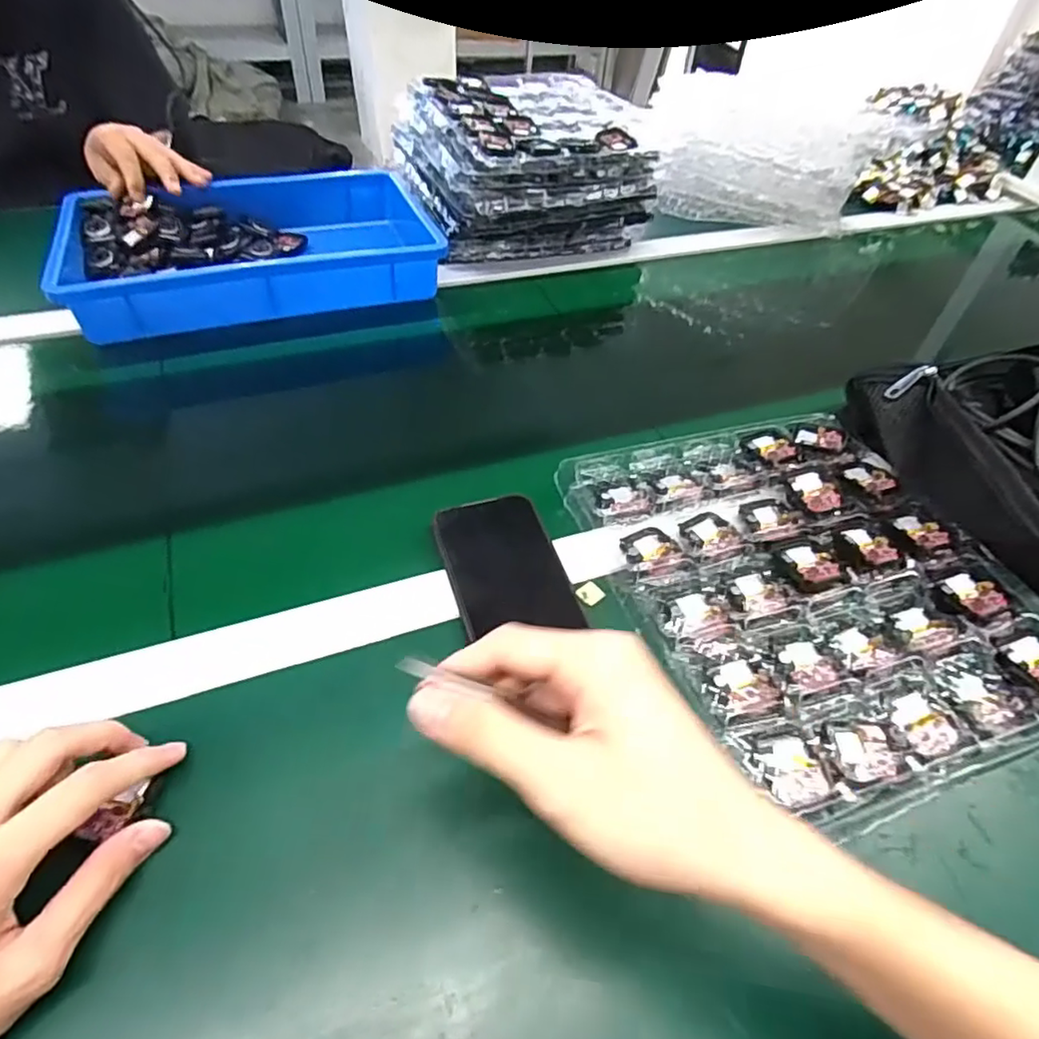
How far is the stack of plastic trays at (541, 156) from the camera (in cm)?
80.5
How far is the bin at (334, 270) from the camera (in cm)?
69.0
